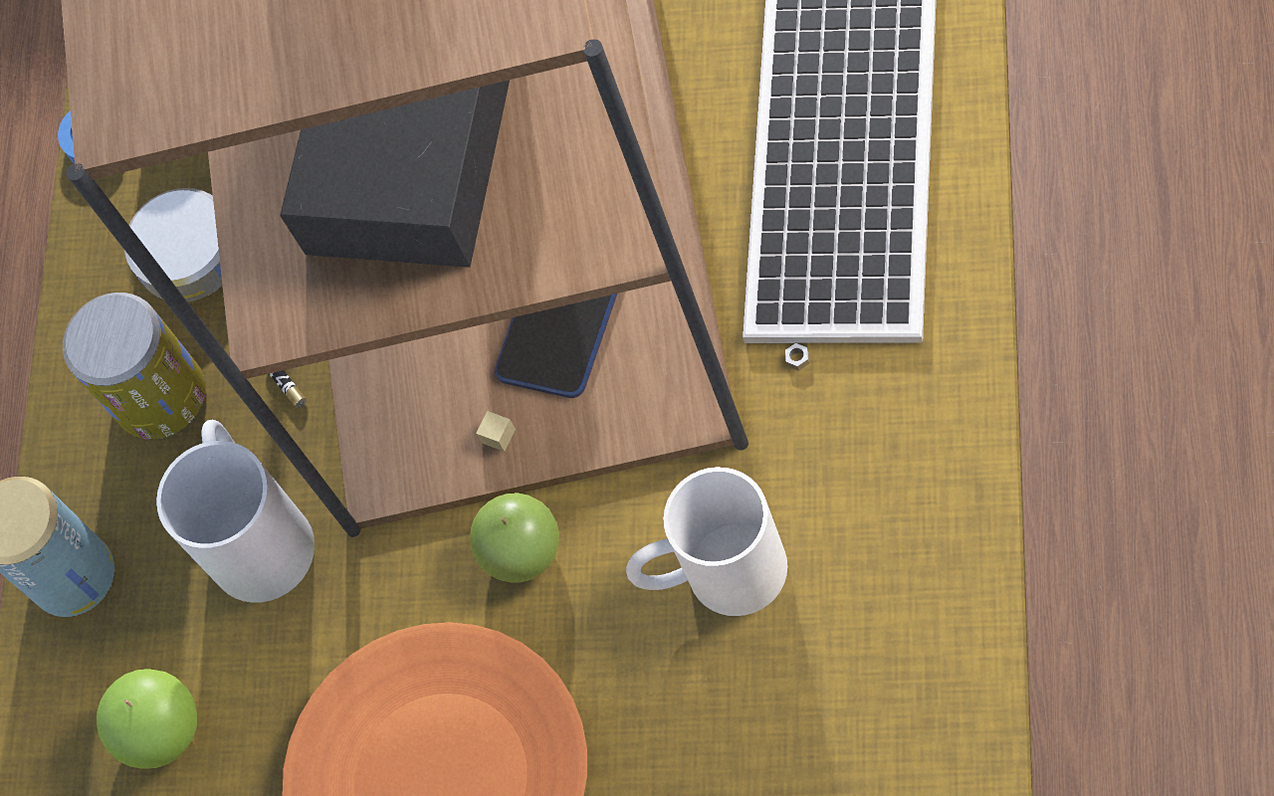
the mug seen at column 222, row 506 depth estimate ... 2.0 m
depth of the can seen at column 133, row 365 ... 1.9 m
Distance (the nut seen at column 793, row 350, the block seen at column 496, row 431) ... 0.2 m
